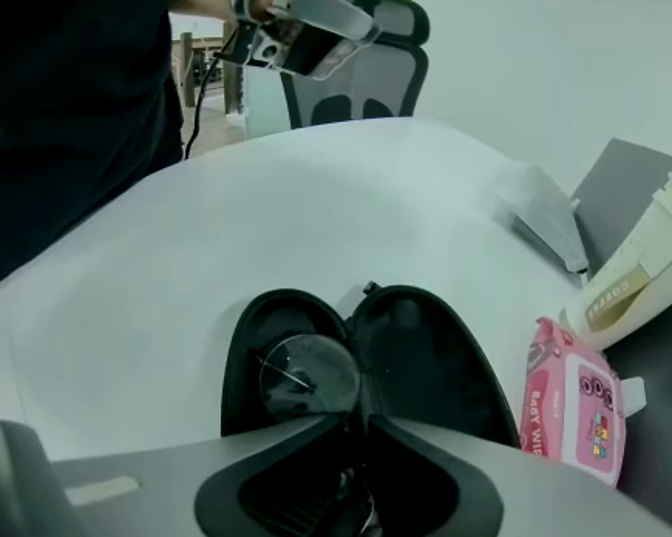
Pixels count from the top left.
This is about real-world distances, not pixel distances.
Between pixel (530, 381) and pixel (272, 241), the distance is 243 millimeters.
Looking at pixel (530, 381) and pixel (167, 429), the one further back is pixel (530, 381).
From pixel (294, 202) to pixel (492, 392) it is 242 millimeters.
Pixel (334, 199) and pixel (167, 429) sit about 253 millimeters from each other.
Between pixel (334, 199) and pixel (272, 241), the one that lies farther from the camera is pixel (334, 199).
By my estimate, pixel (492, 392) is 104 millimeters from the camera.
